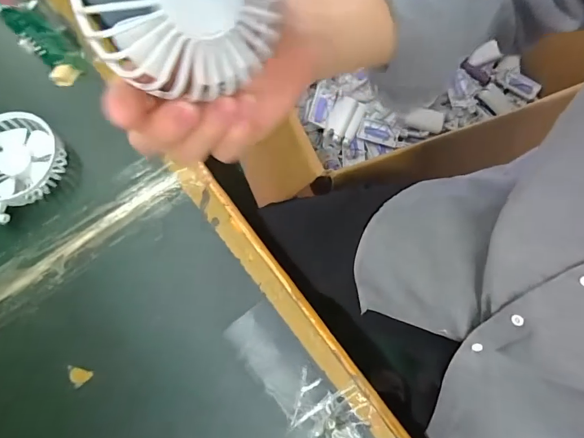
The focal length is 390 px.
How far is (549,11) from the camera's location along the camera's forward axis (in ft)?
0.976

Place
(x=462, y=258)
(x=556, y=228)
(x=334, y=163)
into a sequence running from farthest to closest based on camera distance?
(x=334, y=163), (x=462, y=258), (x=556, y=228)

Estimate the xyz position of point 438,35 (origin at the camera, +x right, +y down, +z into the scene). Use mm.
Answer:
(107, -134, 285)

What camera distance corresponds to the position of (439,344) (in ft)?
1.536

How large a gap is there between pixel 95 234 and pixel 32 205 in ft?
0.226

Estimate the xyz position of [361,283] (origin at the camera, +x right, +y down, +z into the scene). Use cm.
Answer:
(9.1, 8.3, 50.5)

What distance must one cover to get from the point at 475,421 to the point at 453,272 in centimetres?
16.4

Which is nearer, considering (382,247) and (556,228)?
(556,228)

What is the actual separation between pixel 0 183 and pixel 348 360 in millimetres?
367

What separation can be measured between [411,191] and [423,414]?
0.916ft

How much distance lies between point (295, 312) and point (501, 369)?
235 mm

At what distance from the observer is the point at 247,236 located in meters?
0.379

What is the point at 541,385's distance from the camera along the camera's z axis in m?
0.383

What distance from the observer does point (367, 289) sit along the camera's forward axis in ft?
1.648

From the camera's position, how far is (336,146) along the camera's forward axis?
810mm

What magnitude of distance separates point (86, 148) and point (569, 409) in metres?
0.536

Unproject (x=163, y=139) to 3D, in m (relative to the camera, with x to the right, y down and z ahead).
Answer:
(-0.062, -0.038, 0.189)

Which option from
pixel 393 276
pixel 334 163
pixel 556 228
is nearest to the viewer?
pixel 556 228

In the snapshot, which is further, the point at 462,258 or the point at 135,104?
the point at 462,258

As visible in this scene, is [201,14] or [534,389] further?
[534,389]

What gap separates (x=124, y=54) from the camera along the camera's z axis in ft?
0.552

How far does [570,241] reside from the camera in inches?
13.35

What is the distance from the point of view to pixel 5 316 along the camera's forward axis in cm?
36.1
